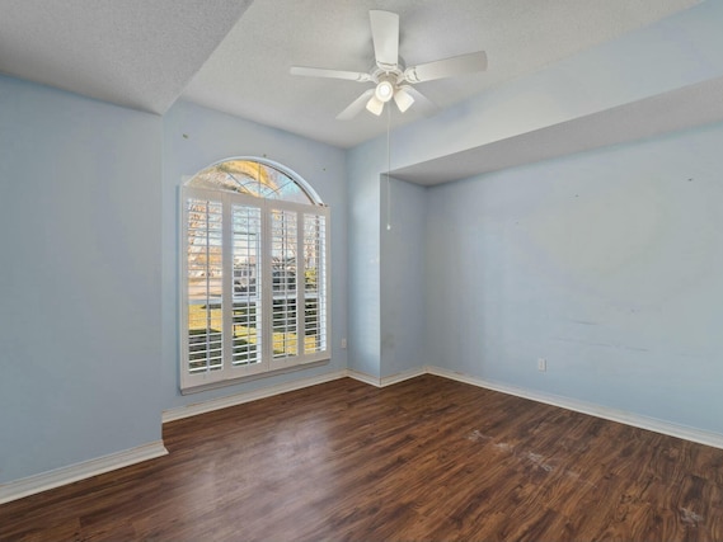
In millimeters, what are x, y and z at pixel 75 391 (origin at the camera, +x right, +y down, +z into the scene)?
(-1689, 717, 2223)

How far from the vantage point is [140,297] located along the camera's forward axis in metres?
2.45

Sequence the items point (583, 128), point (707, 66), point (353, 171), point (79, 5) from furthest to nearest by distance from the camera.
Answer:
point (353, 171) → point (583, 128) → point (707, 66) → point (79, 5)

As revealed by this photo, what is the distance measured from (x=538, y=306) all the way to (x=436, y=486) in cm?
206

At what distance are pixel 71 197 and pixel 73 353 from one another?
3.04 ft

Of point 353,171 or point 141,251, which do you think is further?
point 353,171

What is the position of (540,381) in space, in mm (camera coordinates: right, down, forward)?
(1715, 1054, 3380)

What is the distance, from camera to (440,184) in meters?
4.30

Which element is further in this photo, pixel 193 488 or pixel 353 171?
pixel 353 171

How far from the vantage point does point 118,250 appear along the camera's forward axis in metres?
2.37

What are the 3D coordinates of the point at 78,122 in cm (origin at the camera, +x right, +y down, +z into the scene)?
(-169, -89, 224)

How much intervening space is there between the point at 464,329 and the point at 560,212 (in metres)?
1.58

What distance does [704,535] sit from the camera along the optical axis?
5.37 feet

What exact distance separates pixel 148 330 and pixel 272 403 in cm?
139

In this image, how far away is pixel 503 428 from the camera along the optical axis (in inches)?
110

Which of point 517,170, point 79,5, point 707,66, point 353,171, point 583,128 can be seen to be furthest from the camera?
point 353,171

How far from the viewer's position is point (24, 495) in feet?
6.73

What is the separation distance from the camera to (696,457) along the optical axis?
7.50ft

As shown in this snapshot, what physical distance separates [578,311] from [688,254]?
88cm

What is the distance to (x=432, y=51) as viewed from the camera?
2.38 metres

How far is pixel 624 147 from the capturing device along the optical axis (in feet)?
9.36

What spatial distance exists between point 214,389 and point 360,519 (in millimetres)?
1984
